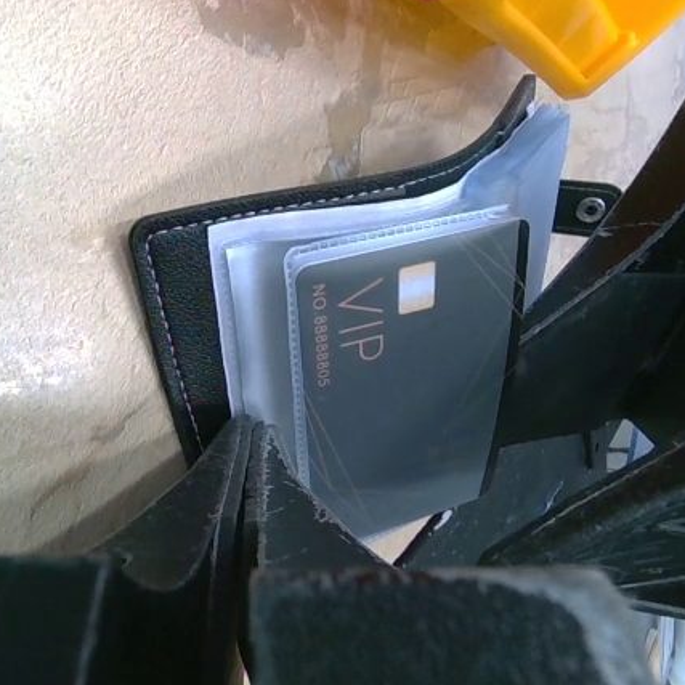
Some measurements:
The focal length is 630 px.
From the gripper, is the yellow bin at (575, 7) toward the left or right edge of the image?
(A) left
(B) right
Answer: (B)
If we moved the card holder at (169, 239) instead of the camera, which way sideways would it need to go to be horizontally centred in the photo?
(A) left
(B) right
Answer: (B)
Which side of the jaws is the dark grey VIP card on in the picture, left or right?
(A) left
(B) right
Answer: (B)
